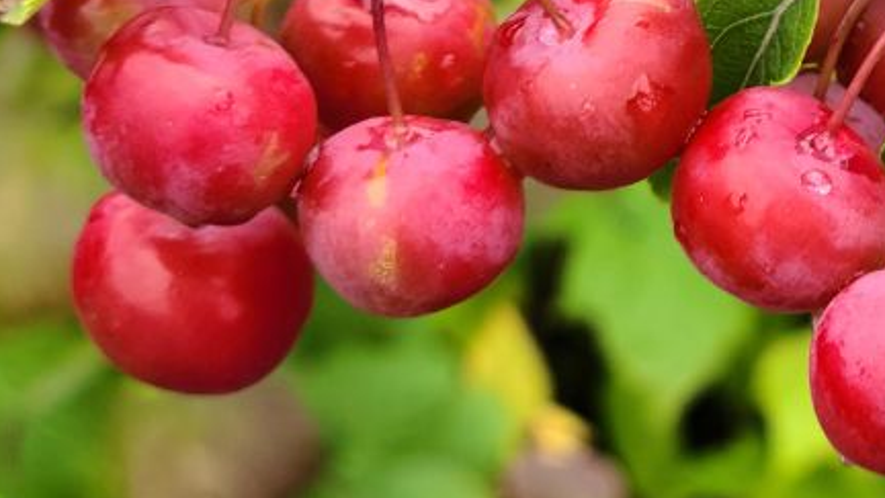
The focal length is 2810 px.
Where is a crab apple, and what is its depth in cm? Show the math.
Pixel: (189, 294)
Edges: (74, 275), (304, 316)
Span in pixels = sqrt((304 - 74)^2 + (316 - 275)^2) = 234 px
Actual span: about 2.4 cm
Depth = focal length * actual span / span in pixels = 2810 * 2.4 / 234 = 28.8 cm
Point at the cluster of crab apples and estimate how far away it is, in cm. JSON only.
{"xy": [802, 164], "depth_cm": 27.2}
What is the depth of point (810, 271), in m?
0.272
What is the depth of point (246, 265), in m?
0.297
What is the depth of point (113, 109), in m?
0.269
